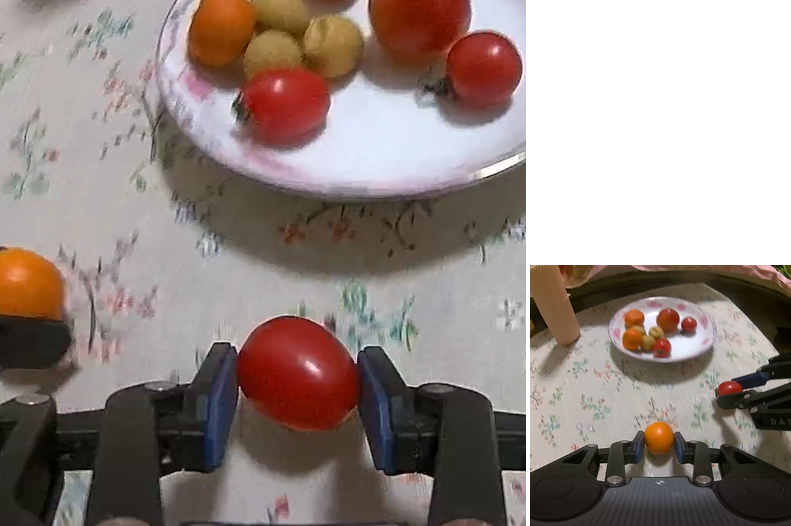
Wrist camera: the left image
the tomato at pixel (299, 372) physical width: 30 mm
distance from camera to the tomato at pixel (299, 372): 131 mm
